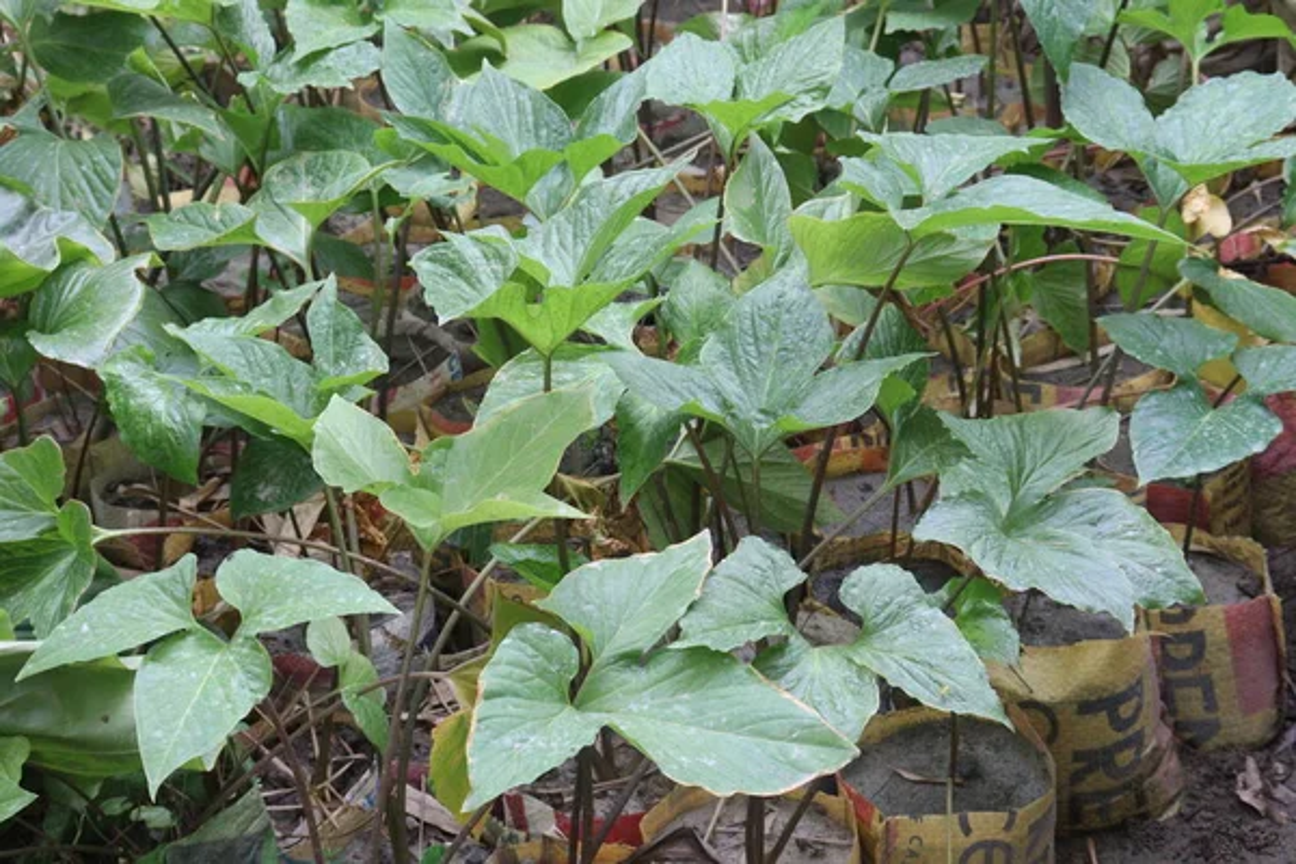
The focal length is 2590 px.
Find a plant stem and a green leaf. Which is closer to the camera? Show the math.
Plant stem: pixel (299, 543), depth ≈ 161.2 cm
Green leaf: pixel (659, 720), depth ≈ 133.2 cm
Compare the depths: 133.2 < 161.2
Closer to the camera: green leaf
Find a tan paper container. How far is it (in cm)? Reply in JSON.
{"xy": [1223, 657], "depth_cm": 184.7}
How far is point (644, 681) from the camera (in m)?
1.360
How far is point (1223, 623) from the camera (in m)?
1.835
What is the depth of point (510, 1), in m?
2.152
